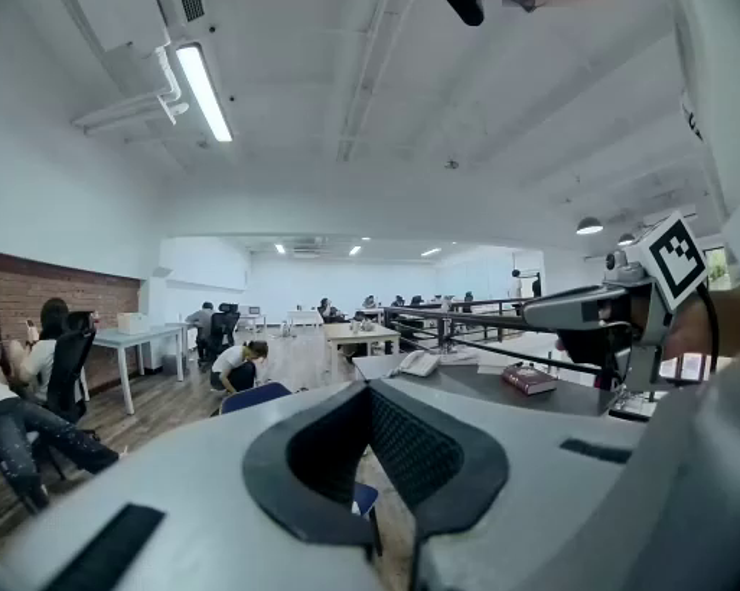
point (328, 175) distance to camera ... 317 centimeters.
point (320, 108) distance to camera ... 210 centimeters.
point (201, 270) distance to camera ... 413 centimeters.
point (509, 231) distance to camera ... 425 centimeters.
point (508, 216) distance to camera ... 421 centimeters.
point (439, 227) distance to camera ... 377 centimeters.
